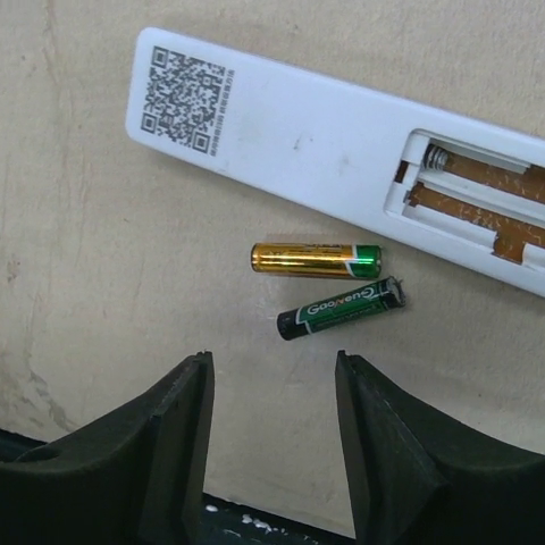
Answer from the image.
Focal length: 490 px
[request] Is the gap between the fingertips and the gold battery at <294, 260> smaller than 0.7 inches?
a) No
b) Yes
[reply] a
[request] What's the lateral misalignment of the dark green battery at <377, 298> relative to the jaws?
a) 1.2 inches to the right
b) 1.2 inches to the left
[reply] a
[request] camera to the dark green battery at <377, 298> distance pls
a) 6.0 inches
b) 2.9 inches
[reply] a
